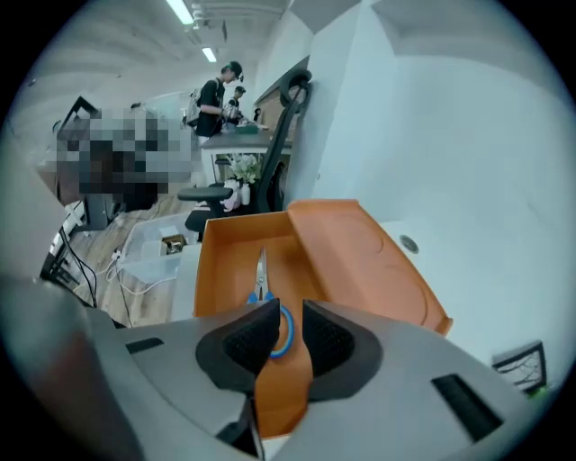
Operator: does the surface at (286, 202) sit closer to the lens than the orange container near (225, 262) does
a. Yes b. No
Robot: b
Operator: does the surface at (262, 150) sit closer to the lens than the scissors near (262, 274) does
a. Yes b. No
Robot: b
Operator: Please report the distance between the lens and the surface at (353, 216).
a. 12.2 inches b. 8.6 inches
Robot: b
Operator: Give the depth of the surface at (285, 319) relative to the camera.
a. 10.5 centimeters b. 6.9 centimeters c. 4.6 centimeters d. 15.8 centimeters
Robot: d
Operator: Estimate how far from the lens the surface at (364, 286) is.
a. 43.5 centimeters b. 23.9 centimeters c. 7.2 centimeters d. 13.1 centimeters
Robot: d
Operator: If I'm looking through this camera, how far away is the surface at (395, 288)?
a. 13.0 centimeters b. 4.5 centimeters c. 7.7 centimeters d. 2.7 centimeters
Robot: a
